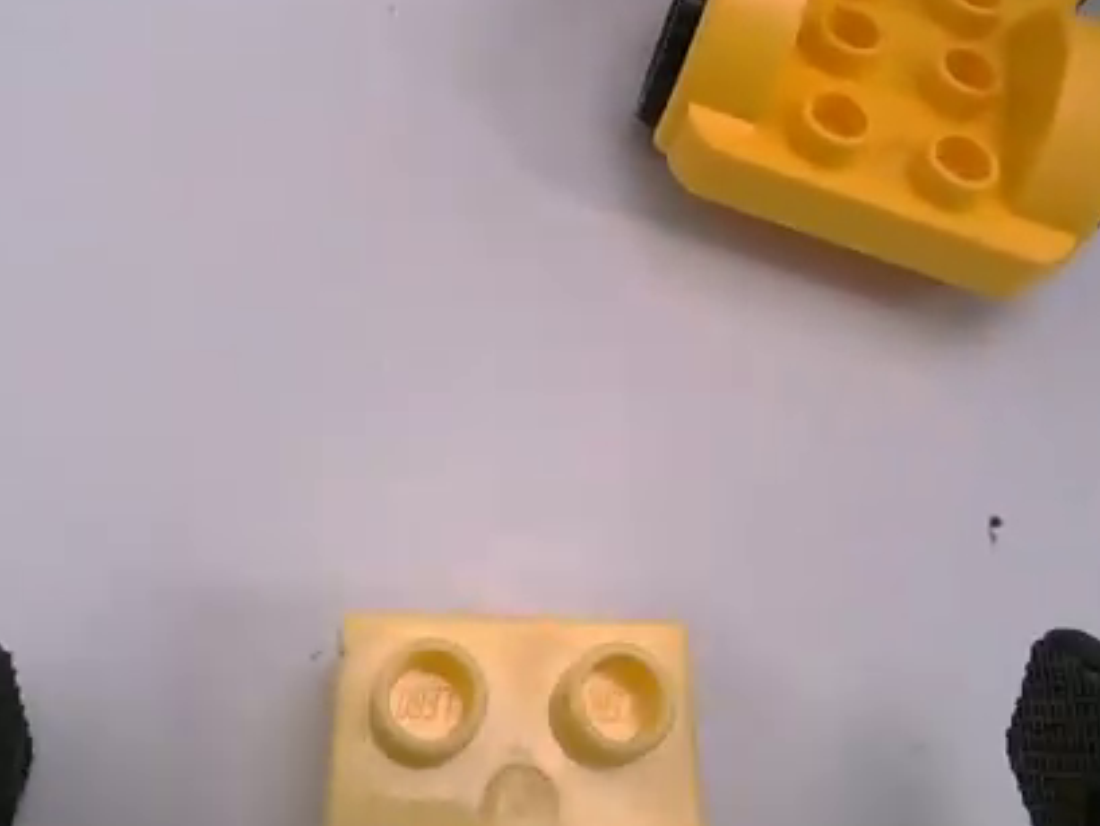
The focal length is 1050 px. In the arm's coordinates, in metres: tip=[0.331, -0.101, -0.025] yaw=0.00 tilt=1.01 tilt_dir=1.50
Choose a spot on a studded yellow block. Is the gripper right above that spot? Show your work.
Studded yellow block: at (515, 757)
Going straight down, the gripper lands at: (523, 697)
Error right in the image ≈ -0.001 m
Error up in the image ≈ -0.006 m
Image right, in the arm's axes = (cos(yaw), sin(yaw)) = (cos(0.00), sin(0.00)) = (1.000, 0.000)
Image up, in the arm's axes = (-sin(yaw), cos(yaw)) = (0.000, 1.000)
Move = error right · image right + error up · image up = -0.001 · (1.000, 0.000) + (-0.006) · (0.000, 1.000) = (-0.001, -0.006) m
New position = tip + move = (0.331, -0.101) + (-0.001, -0.006) = (0.330, -0.107) m
Length of the move = √((-0.001)² + (-0.006)²) = 0.006 m
Lined up (within 0.02 m)? 0.006 < 0.02, so yes
